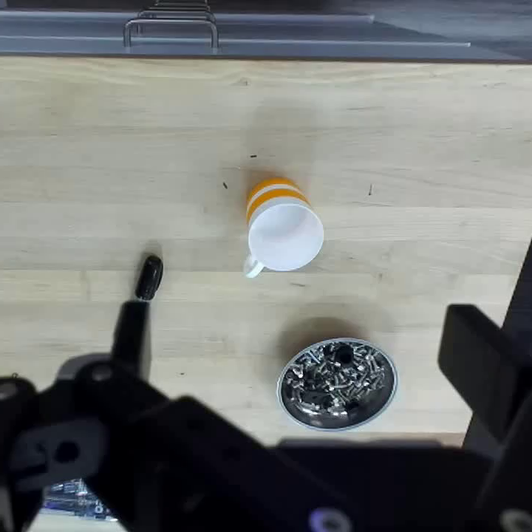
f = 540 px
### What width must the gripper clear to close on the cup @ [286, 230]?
7.3cm or so.

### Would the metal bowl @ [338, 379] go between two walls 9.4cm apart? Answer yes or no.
no

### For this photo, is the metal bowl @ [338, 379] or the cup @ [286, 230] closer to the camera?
The cup is closest.

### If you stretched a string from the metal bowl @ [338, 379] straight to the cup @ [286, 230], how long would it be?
Best guess: 25.5cm.

